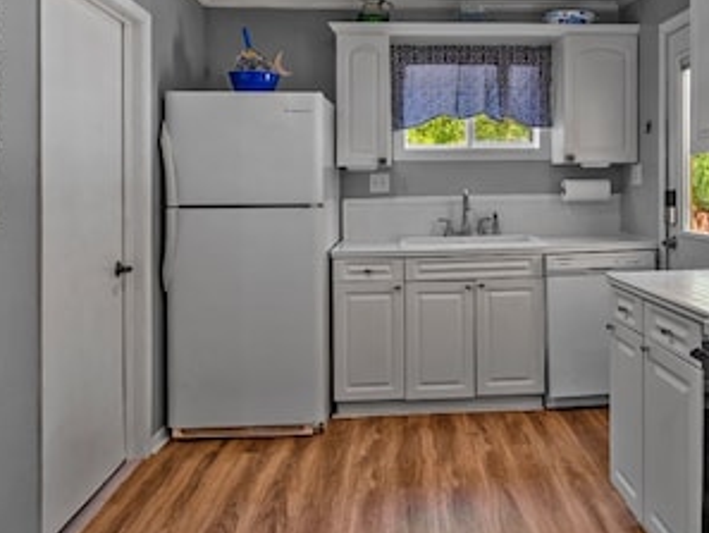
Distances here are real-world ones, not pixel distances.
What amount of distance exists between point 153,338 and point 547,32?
277 centimetres

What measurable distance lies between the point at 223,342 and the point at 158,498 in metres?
0.80

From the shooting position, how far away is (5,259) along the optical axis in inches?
84.7

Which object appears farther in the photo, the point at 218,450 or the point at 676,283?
the point at 218,450

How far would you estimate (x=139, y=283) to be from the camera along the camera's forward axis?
131 inches

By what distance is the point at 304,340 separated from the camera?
3548 millimetres

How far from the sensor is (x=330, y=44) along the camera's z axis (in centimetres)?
424

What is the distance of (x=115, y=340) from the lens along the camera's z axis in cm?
321

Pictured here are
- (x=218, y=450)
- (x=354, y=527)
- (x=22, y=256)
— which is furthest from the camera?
(x=218, y=450)

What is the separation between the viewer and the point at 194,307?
3.56m

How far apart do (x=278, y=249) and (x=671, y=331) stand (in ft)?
6.60

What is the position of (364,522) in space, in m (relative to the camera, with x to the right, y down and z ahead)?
(0.06, 0.96, 2.70)

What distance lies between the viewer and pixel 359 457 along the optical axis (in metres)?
3.31

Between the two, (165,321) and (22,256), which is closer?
(22,256)

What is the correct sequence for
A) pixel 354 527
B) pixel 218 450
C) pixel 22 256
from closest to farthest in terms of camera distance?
pixel 22 256 < pixel 354 527 < pixel 218 450

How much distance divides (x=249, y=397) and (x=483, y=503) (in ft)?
4.44

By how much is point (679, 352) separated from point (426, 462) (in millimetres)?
1500

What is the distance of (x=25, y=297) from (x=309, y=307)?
149cm

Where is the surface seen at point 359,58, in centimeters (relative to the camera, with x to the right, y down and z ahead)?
(5, -124, 399)

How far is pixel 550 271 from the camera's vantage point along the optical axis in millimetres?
3667

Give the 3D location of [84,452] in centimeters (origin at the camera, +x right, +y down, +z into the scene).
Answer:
(-102, 71, 291)

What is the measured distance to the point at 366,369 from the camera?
378 centimetres

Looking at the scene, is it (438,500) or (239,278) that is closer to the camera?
(438,500)
